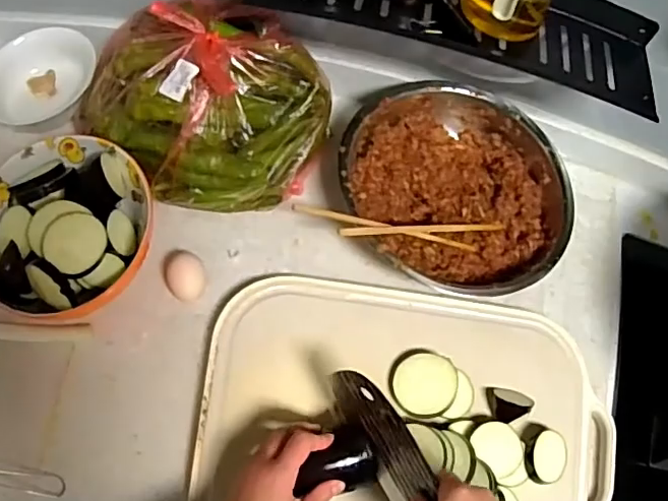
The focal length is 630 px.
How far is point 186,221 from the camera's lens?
0.708 m

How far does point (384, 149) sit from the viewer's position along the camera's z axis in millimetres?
720

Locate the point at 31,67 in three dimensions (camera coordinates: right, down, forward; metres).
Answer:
(-0.380, -0.253, 0.723)

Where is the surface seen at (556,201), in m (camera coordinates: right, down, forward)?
(0.259, -0.064, 0.701)

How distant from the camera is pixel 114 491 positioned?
0.575 meters

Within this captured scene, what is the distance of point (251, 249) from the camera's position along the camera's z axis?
692mm

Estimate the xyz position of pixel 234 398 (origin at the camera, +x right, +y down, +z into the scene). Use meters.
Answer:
(-0.099, 0.147, 0.606)

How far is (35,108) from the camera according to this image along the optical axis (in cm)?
72.2

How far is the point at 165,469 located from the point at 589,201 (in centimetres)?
61.0

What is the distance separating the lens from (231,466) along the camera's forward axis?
581 mm

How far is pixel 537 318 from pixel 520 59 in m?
0.288

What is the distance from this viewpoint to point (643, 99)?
0.559m

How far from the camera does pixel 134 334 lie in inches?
25.31

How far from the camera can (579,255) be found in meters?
0.744
